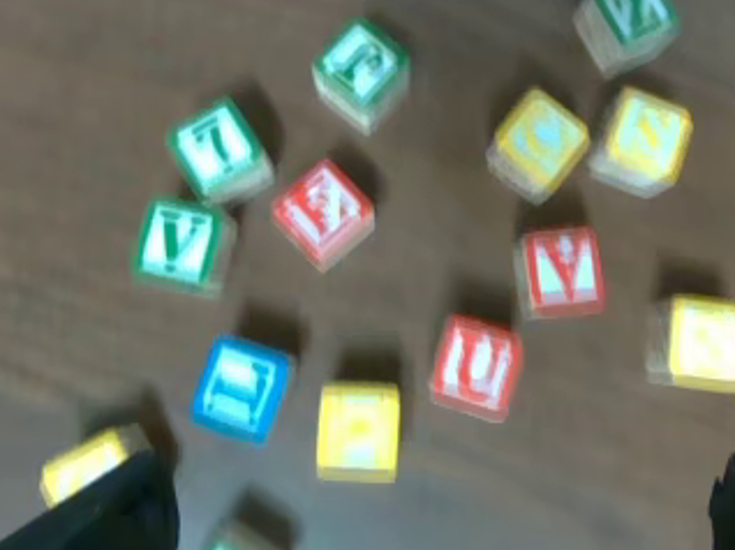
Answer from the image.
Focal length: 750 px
the blue block at (246,370) grip opening	3.2 cm.
the yellow block at (359,405) grip opening	3.0 cm.
